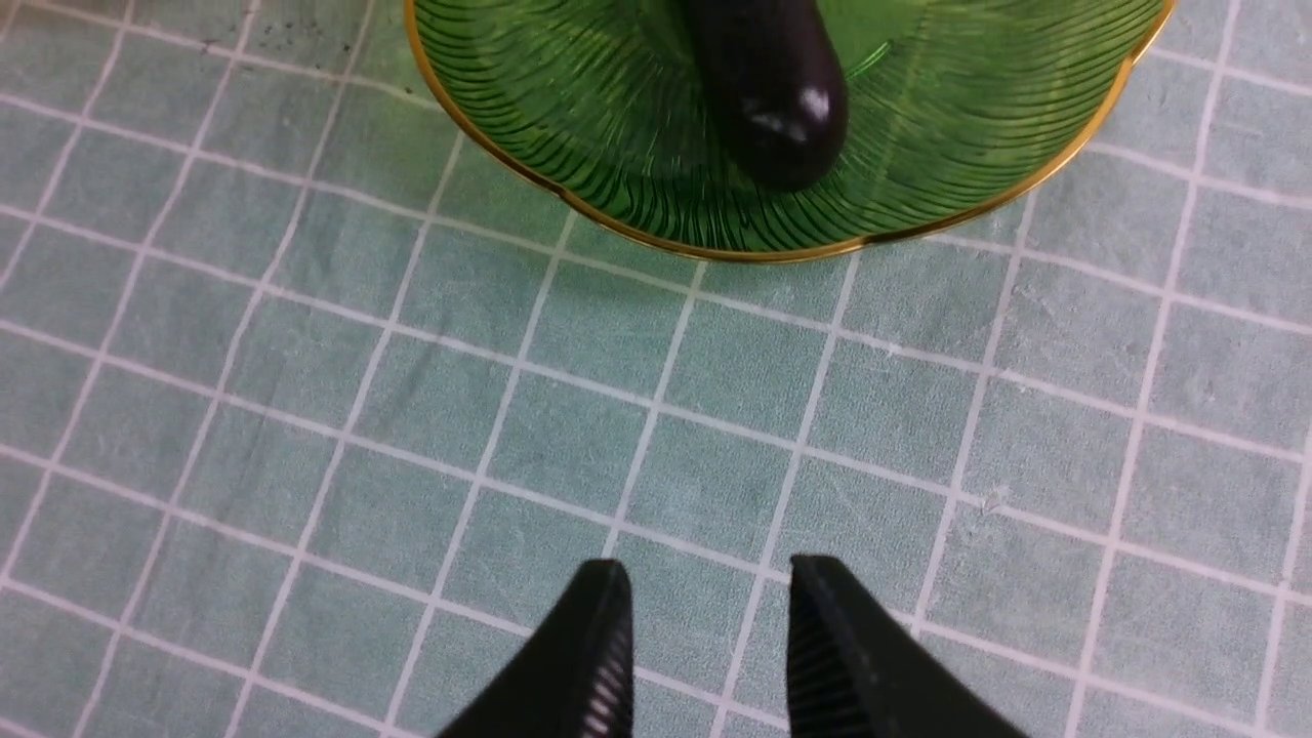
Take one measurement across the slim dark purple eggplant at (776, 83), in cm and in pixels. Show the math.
Physical span ≈ 4.3 cm
Endpoints: (708, 104), (839, 65)
Apparent span = sqrt((839 - 708)^2 + (104 - 65)^2) = 137 px
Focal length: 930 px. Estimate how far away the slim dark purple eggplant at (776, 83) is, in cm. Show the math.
Distance = focal length * physical span / apparent span = 930 * 4.3 / 137 = 29.2 cm
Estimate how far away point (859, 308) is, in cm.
29.7
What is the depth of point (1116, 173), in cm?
29.8
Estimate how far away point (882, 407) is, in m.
0.287
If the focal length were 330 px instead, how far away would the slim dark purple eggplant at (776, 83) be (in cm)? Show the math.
Distance = focal length * physical span / apparent span = 330 * 4.3 / 137 = 10.4 cm
